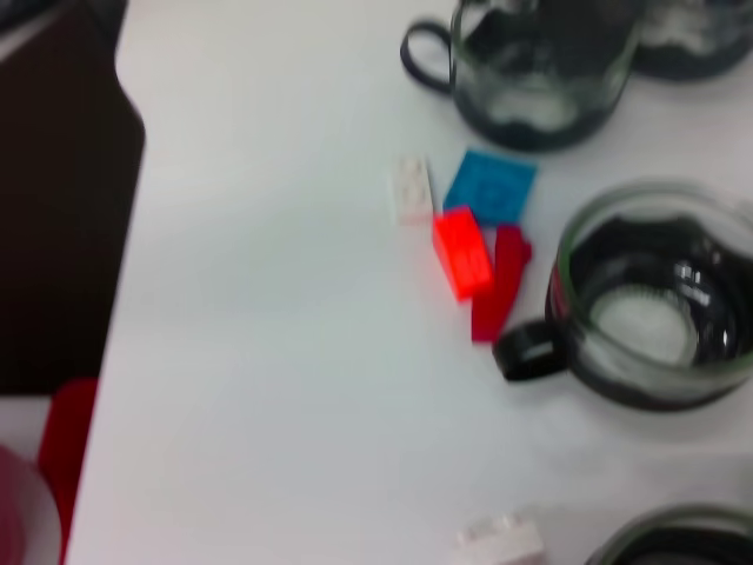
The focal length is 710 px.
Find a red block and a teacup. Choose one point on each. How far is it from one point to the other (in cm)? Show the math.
Red block: pixel (462, 253), depth ~ 28.0 cm
Teacup: pixel (648, 312), depth ~ 27.4 cm
Difference across the image ~ 7.4 cm
Depth difference = 28.0 - 27.4 = 0.6 cm
Distance = sqrt(difference across the image**2 + depth difference**2) = sqrt(7.4**2 + 0.6**2) = 7.4 cm
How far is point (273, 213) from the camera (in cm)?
31.0
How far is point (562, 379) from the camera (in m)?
0.262
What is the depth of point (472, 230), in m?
0.284
